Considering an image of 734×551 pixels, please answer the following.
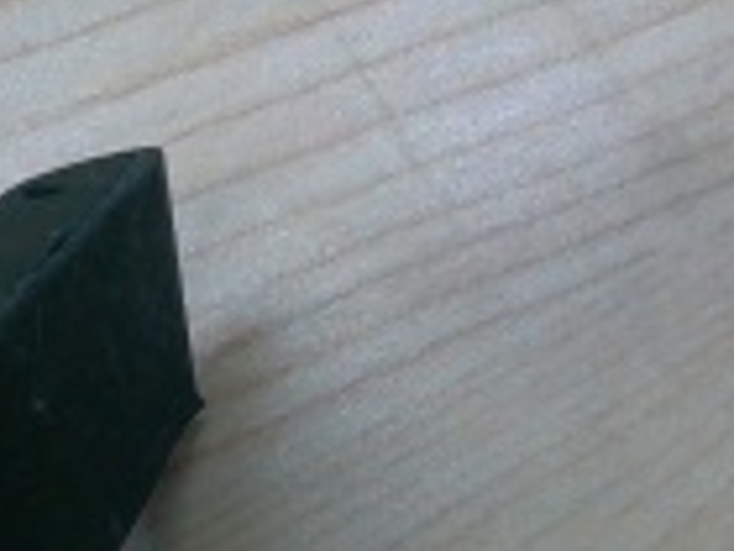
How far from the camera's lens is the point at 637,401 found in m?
0.097

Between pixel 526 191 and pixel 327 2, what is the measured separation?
0.029m

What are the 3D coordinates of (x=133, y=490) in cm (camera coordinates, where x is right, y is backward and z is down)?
(-1.7, -9.2, 1.7)

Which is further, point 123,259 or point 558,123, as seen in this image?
point 558,123

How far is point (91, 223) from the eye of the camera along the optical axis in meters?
0.084

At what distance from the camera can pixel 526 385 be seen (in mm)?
99

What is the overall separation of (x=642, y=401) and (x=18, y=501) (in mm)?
50

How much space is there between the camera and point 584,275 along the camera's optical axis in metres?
0.102

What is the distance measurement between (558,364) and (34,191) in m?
0.045

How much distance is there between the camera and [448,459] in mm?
97

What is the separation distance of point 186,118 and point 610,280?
44mm

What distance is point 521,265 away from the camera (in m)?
0.103

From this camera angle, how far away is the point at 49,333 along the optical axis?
78 mm

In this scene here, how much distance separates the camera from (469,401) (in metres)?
0.099

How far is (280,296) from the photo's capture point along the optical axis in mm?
105

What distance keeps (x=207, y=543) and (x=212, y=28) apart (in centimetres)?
5.1

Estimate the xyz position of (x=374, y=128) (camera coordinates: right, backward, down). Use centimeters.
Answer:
(0.1, -11.1, -1.4)

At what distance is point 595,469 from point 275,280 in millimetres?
33

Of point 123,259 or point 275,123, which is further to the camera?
point 275,123

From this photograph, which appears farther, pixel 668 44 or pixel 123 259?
pixel 668 44

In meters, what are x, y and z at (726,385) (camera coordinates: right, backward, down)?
(0.032, -0.096, 0.010)
